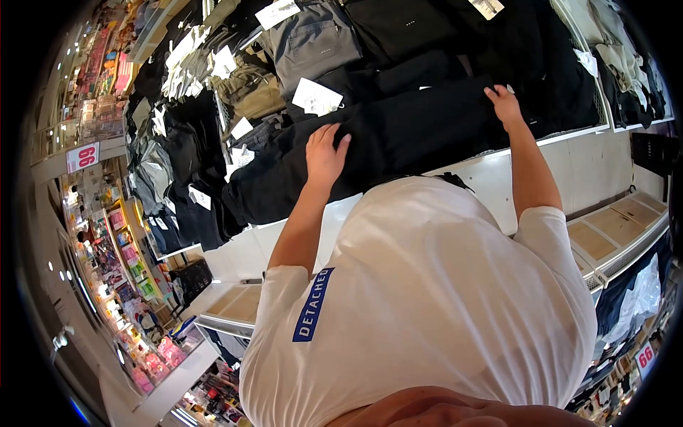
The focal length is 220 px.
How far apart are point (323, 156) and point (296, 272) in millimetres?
250

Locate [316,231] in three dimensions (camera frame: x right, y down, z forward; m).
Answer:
(-0.078, 0.046, 0.475)

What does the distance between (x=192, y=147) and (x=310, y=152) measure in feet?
1.885

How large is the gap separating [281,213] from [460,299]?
1.910 ft

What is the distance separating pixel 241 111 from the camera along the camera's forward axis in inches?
28.01

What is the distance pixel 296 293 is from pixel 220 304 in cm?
178.3

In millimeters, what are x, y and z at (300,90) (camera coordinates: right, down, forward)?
(-135, -310, 497)

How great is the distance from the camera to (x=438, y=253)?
0.255 metres

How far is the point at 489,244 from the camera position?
0.783 feet

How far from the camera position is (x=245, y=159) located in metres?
0.653

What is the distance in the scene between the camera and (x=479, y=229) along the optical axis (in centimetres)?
26.7

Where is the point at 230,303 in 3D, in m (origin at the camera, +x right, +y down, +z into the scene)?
(-1.047, 0.803, 1.551)

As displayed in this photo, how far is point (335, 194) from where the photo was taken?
0.627 metres

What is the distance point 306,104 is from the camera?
51.8 centimetres

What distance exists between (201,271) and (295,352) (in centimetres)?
257.2

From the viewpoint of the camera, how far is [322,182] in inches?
18.35

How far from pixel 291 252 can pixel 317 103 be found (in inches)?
14.72

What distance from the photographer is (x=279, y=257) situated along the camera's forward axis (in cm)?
42.7
